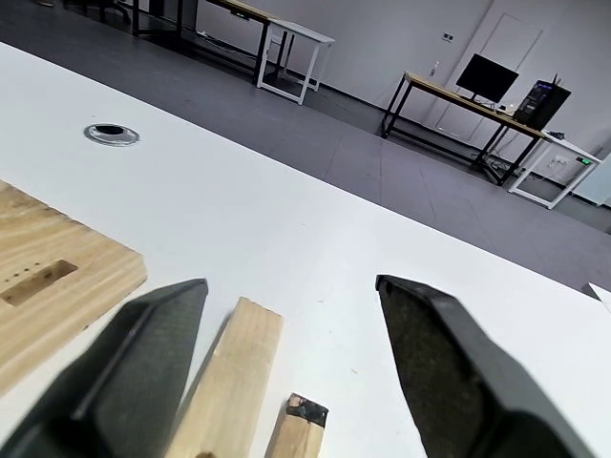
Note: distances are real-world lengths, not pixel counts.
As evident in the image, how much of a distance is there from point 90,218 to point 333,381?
0.23 m

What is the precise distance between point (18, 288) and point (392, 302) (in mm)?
186

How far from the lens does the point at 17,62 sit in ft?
1.26

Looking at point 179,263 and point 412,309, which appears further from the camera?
point 179,263

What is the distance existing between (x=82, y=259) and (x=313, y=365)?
0.526ft

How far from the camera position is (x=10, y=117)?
0.30m

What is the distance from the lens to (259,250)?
268 millimetres

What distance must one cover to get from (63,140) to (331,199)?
29.4 cm

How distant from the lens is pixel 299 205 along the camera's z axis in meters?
0.34

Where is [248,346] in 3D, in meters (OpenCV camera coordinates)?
(-0.031, 0.056, 0.167)

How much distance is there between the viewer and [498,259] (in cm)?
38.9

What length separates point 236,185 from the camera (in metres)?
0.33

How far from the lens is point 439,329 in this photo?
6.4 centimetres

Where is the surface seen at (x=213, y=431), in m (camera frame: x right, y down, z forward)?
(-0.040, 0.081, 0.130)

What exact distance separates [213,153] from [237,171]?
4.4 cm

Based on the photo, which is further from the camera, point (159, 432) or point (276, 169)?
point (276, 169)

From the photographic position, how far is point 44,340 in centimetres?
14.3

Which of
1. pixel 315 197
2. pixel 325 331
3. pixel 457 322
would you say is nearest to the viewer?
pixel 457 322

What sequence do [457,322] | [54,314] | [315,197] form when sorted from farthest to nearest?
[315,197]
[54,314]
[457,322]

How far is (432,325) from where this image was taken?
2.63 inches

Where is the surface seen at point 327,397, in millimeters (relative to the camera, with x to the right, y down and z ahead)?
(16, 95, 187)

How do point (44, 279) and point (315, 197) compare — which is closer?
point (44, 279)

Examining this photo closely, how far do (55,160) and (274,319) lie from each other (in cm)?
26.1
